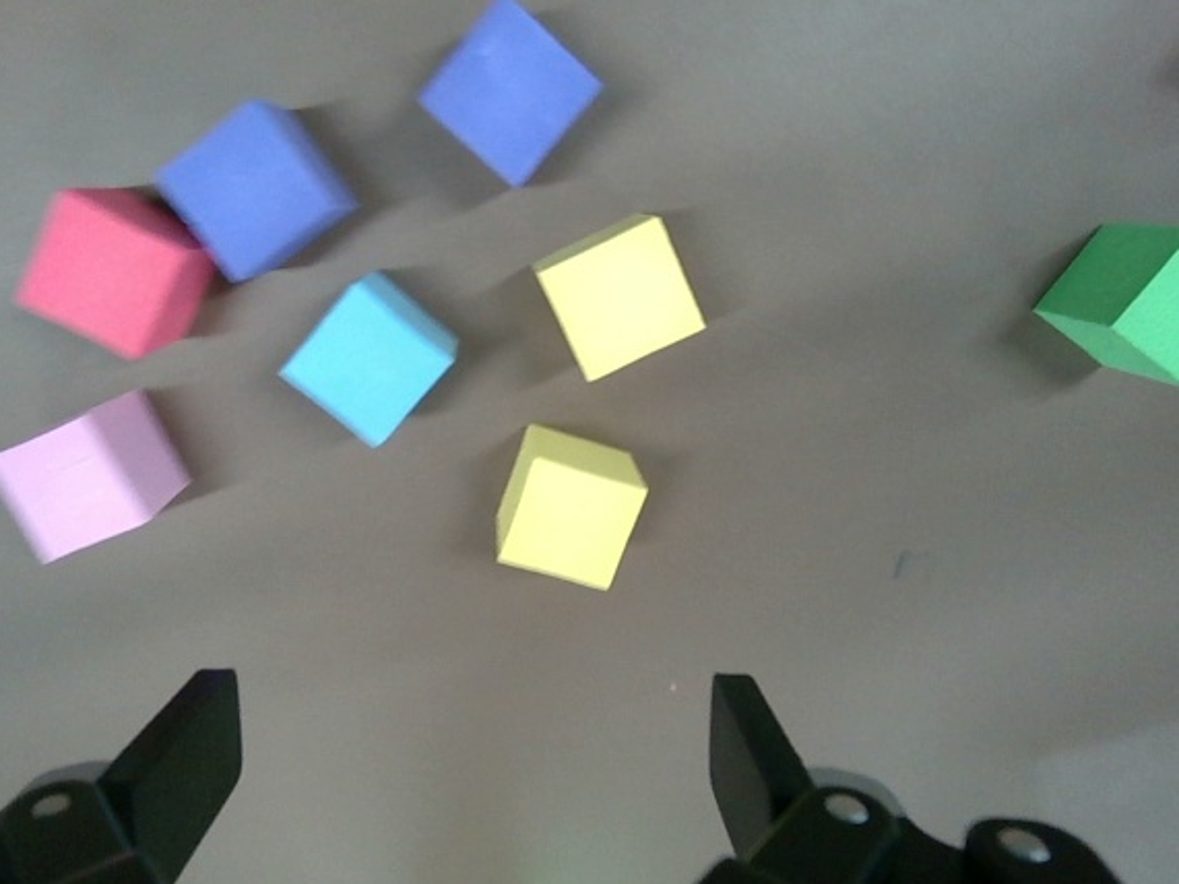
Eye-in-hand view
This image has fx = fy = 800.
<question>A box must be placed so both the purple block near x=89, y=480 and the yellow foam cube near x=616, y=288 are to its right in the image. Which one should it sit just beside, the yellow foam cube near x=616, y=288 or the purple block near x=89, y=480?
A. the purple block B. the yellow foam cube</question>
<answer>A</answer>
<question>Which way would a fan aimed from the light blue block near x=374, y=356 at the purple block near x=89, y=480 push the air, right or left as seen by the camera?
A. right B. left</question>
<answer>B</answer>
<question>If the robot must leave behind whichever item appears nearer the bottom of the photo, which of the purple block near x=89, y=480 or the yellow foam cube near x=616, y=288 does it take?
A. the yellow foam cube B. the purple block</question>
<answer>A</answer>
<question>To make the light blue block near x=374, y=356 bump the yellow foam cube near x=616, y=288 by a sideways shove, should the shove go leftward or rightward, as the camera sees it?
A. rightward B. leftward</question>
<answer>A</answer>
